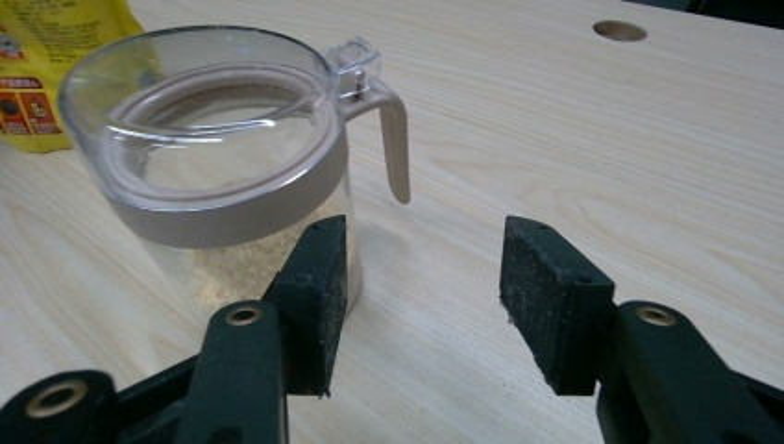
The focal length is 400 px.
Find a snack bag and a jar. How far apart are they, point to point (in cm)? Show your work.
Snack bag: at (52, 30), depth ≈ 22.0 cm
Jar: at (208, 110), depth ≈ 15.4 cm
Difference in the image plane ≈ 13.2 cm
Depth difference = 22.0 - 15.4 = 6.6 cm
Total distance = sqrt(difference in the image plane^2 + depth difference^2) = sqrt(13.2^2 + 6.6^2) = 14.8 cm
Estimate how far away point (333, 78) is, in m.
0.139
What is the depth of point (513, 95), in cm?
31.7
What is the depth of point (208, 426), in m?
0.048
